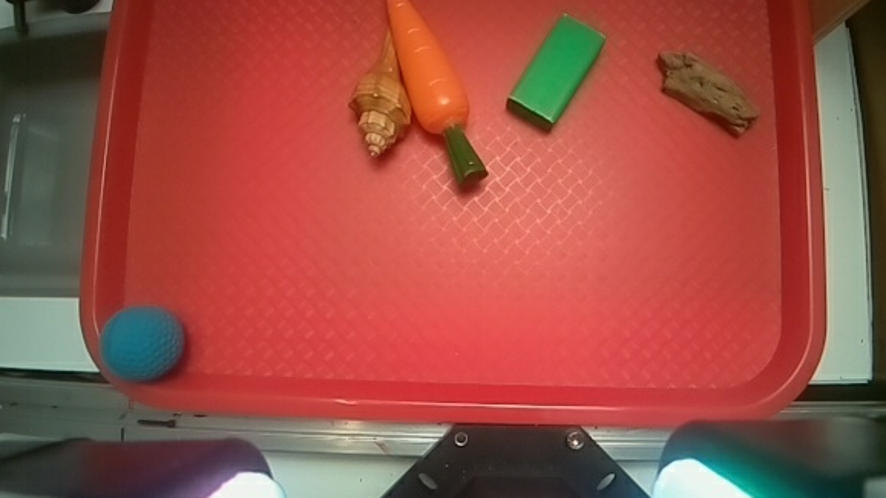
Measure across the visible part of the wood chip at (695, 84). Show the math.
True span ~ 6.6 cm
Edge pixels: (657, 61), (755, 119)
Span in pixels = sqrt((755 - 657)**2 + (119 - 61)**2) = 114 px
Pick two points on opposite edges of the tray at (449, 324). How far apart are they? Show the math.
True span ~ 41.7 cm
Edge pixels: (92, 167), (819, 167)
Span in pixels = 819 - 92 = 727 px
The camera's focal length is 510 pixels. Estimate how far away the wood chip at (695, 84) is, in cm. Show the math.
Depth = focal length * true span / span in pixels = 510 * 6.6 / 114 = 29.5 cm
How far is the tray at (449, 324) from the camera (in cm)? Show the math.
Depth = focal length * true span / span in pixels = 510 * 41.7 / 727 = 29.3 cm
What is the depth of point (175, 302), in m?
0.285
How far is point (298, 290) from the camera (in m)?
0.286
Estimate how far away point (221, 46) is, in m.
0.297
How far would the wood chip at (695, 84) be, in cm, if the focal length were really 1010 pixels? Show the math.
Depth = focal length * true span / span in pixels = 1010 * 6.6 / 114 = 58.5 cm
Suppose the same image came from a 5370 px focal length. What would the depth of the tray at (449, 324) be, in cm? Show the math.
Depth = focal length * true span / span in pixels = 5370 * 41.7 / 727 = 308.0 cm
